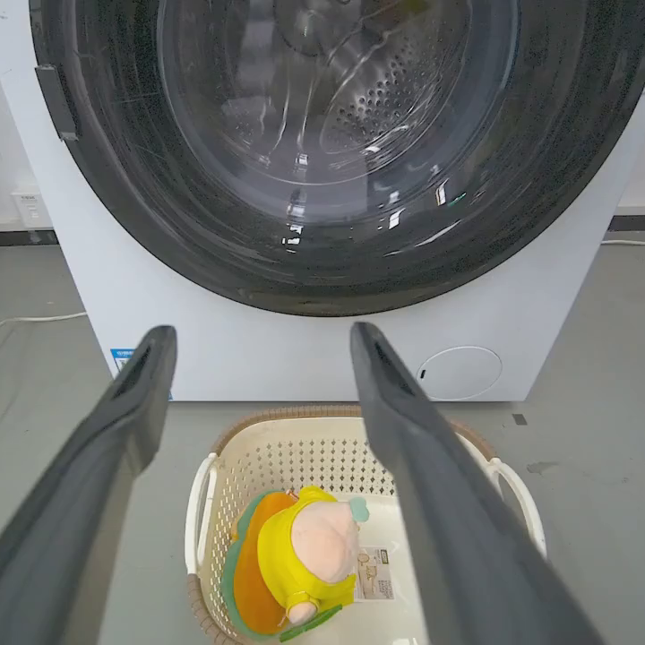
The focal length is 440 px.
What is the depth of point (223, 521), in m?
0.46
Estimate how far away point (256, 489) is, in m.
0.53
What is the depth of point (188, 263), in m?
0.47
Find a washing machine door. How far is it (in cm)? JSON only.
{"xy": [346, 117], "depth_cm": 44.8}
